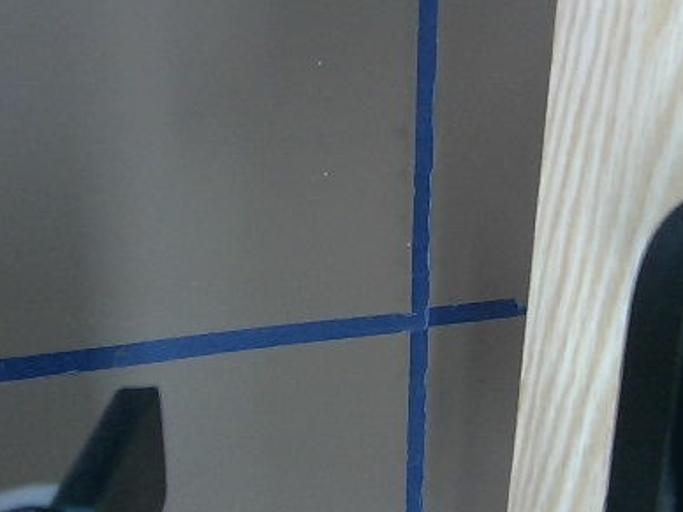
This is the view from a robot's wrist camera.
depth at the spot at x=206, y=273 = 35.4 cm
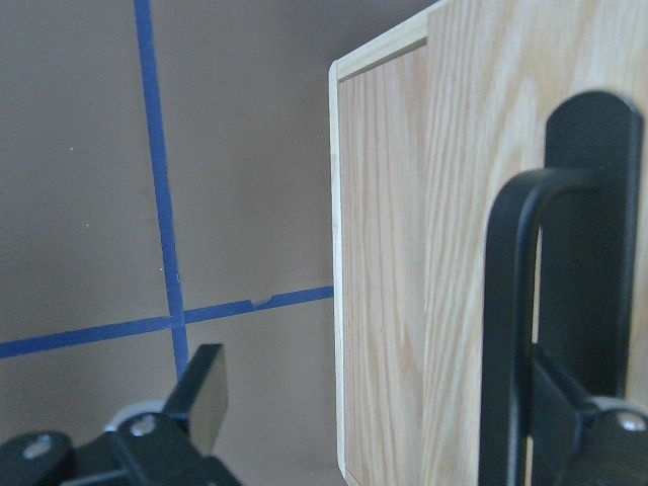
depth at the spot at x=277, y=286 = 36.1 cm
